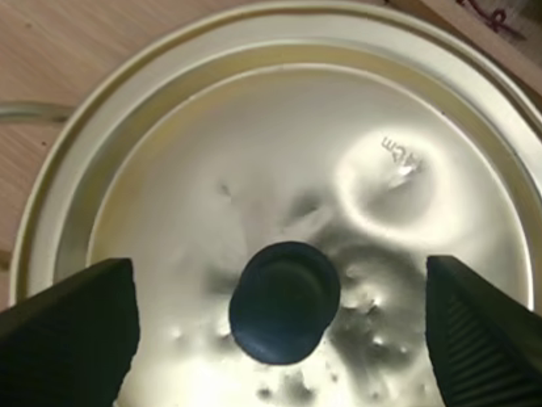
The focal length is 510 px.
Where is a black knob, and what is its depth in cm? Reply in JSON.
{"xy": [286, 302], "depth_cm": 11.9}
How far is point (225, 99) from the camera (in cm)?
15.6
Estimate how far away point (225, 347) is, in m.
0.145
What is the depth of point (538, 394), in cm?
6.3
